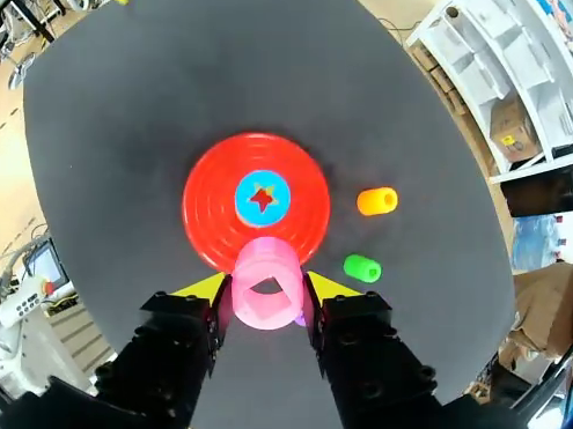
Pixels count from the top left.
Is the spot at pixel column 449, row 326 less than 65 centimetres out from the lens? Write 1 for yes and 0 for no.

1

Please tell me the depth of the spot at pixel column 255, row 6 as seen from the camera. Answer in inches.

About 11.7 inches

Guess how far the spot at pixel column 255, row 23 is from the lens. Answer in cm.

About 29.7 centimetres

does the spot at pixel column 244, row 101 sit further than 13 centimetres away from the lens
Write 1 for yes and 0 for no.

1

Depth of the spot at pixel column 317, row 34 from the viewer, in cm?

About 31.3 centimetres

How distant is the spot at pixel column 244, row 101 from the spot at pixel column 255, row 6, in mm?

About 200 millimetres

